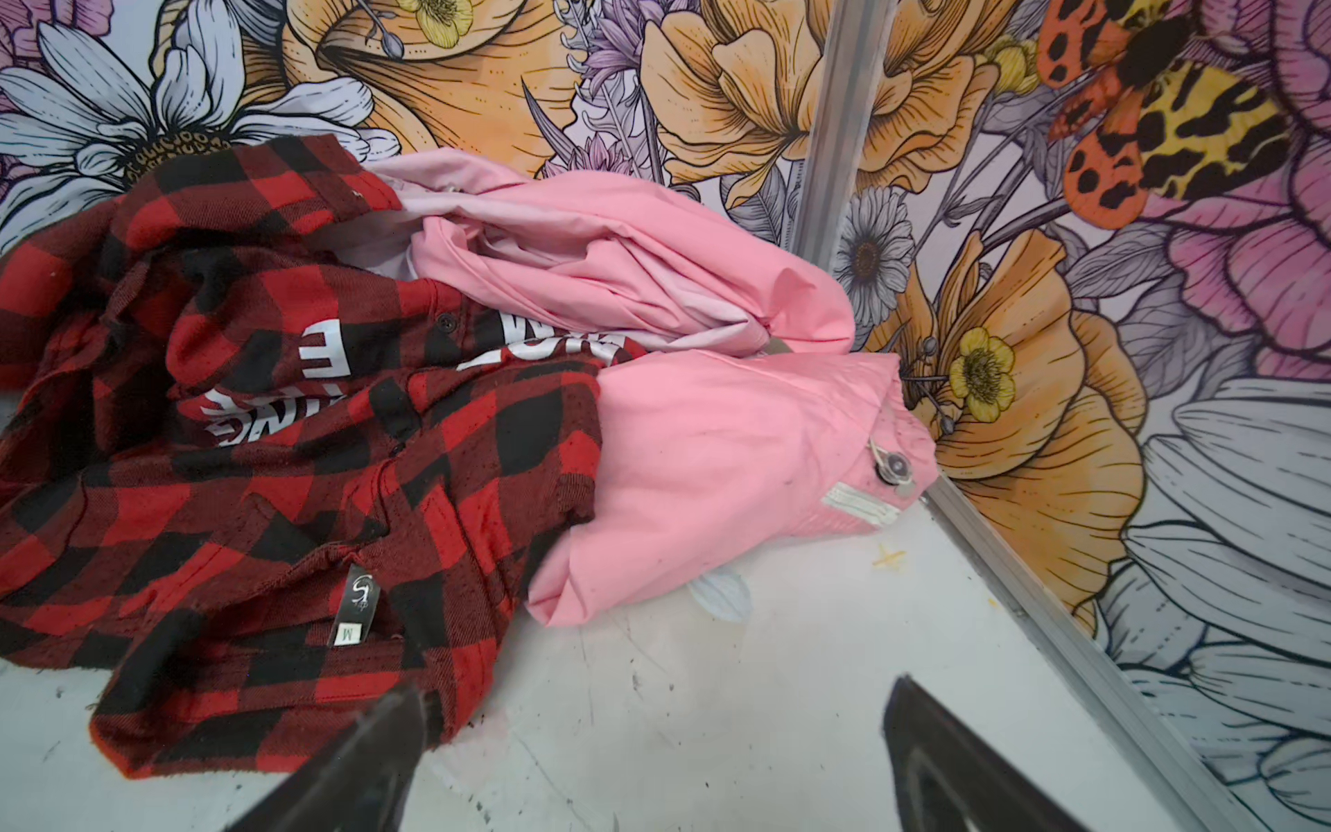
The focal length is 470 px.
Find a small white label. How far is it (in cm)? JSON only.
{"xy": [843, 498], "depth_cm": 25.0}
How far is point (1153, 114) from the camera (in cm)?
23.3
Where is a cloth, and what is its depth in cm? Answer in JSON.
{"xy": [737, 460], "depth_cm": 22.8}
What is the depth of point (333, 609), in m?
0.241
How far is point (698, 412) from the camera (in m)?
0.253
